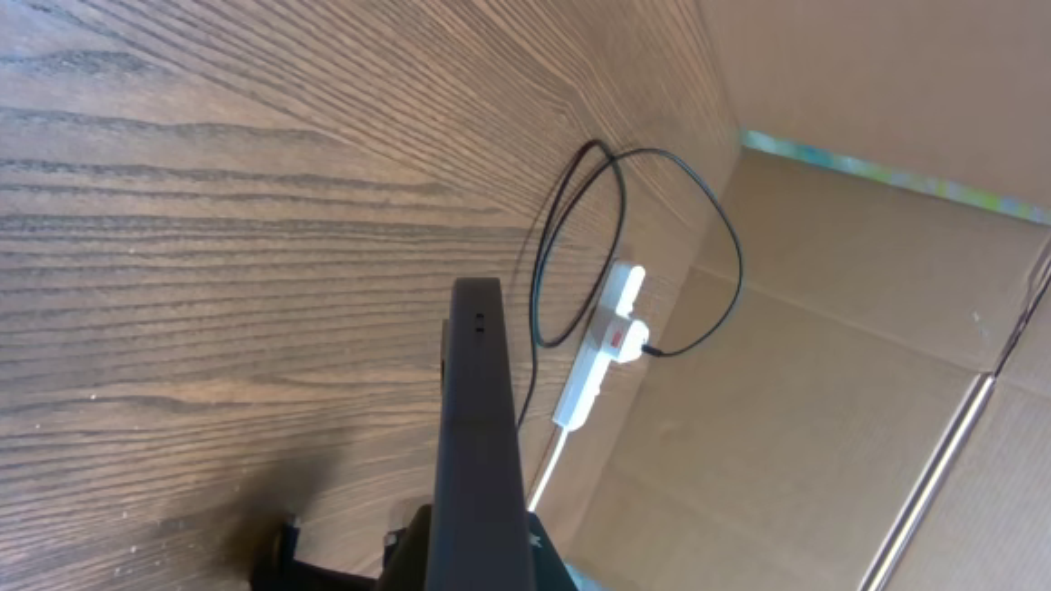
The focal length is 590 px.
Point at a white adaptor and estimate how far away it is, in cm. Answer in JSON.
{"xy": [617, 336], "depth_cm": 65.2}
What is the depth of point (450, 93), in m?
0.32
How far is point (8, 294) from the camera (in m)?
0.19
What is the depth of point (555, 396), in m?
0.68
